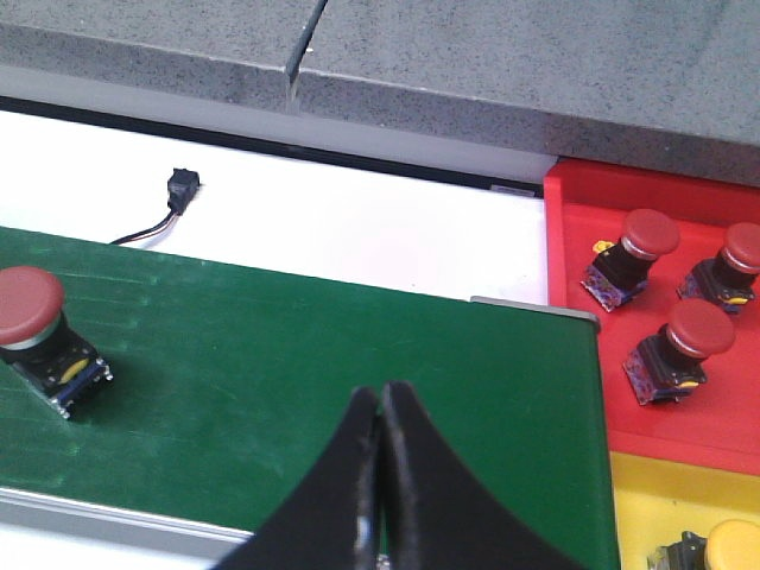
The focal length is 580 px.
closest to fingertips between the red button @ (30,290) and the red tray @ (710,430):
the red button
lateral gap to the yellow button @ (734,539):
right: 16.2 centimeters
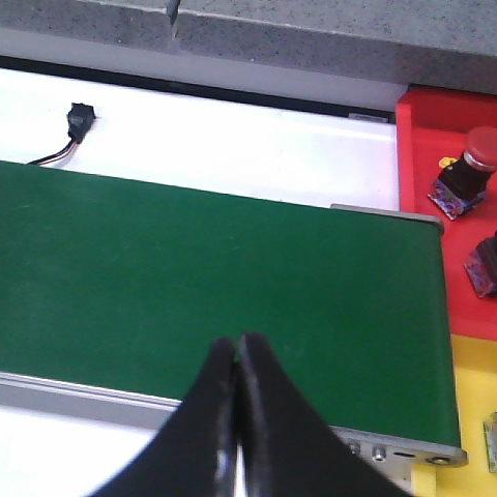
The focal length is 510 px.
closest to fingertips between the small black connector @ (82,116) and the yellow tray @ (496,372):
the yellow tray
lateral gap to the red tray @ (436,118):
right: 18.7 centimeters
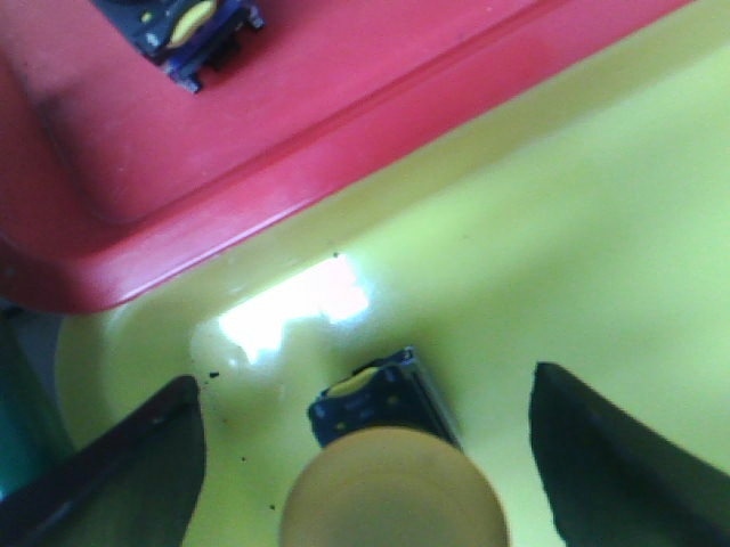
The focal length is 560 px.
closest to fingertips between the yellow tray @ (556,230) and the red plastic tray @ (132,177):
the yellow tray
